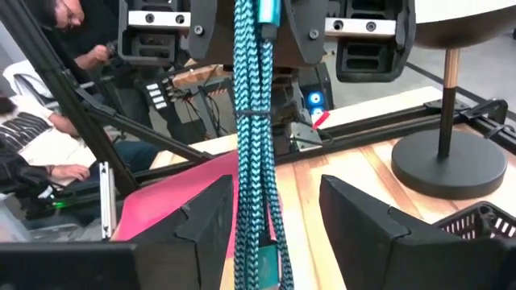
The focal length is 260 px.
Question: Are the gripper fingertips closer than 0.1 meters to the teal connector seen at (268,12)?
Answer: yep

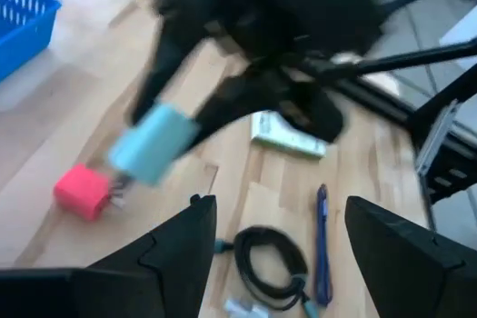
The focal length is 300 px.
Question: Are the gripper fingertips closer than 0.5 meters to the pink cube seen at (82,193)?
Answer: yep

